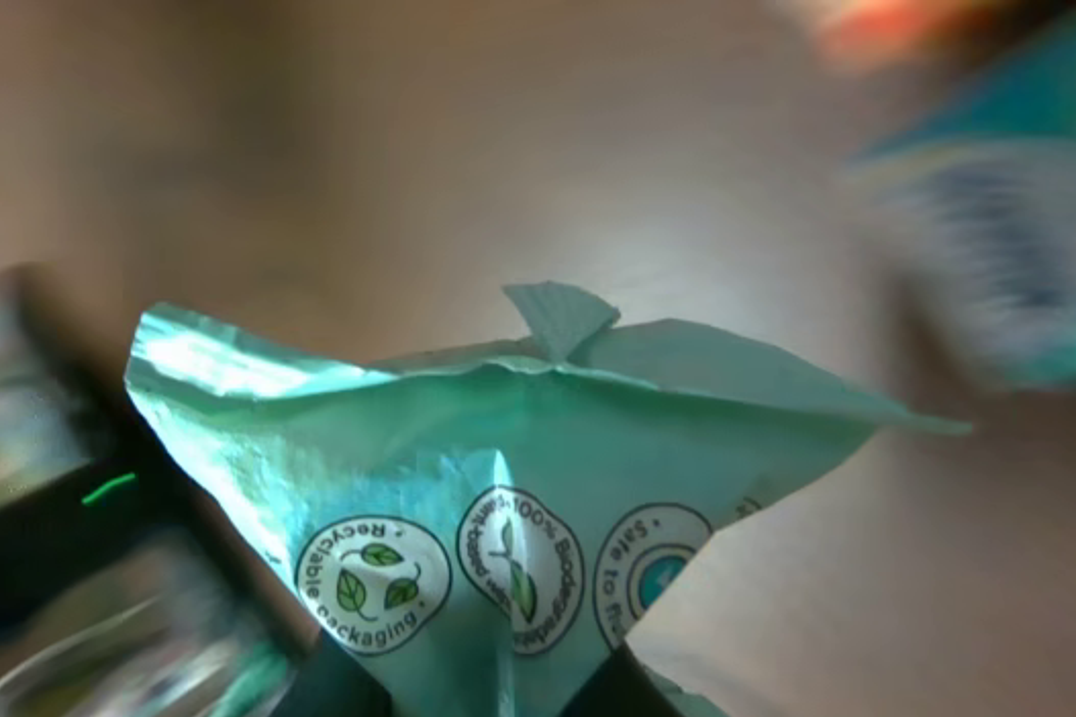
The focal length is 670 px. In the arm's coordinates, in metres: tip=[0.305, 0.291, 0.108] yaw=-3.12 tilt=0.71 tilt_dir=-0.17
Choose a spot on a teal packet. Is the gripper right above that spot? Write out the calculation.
Teal packet: at (478, 491)
Where the gripper would land: (720, 396)
Offset right in the picture: about 0.016 m (measured parallel to the ground, though from here the point appears left of the landing spot)
Offset up in the picture: about 0.030 m (measured parallel to the ground, though from here the point appears below the landing spot)
Picture right, in the arm's axes = (cos(yaw), sin(yaw)) = (cos(-3.12), sin(-3.12)) = (-1.000, -0.022)
Picture up, in the arm's axes = (-sin(yaw), cos(yaw)) = (0.022, -1.000)
Move = offset right * picture right + offset up * picture up = 0.016 * (-1.000, -0.022) + 0.030 * (0.022, -1.000) = (-0.015, -0.030) m
Target = tip + move = (0.305, 0.291) + (-0.015, -0.030) = (0.290, 0.261) m
Length of the move = sqrt((-0.015)^2 + (-0.030)^2) = 0.034 m
Lined up (within 0.02 m)? 0.034 >= 0.02, so no
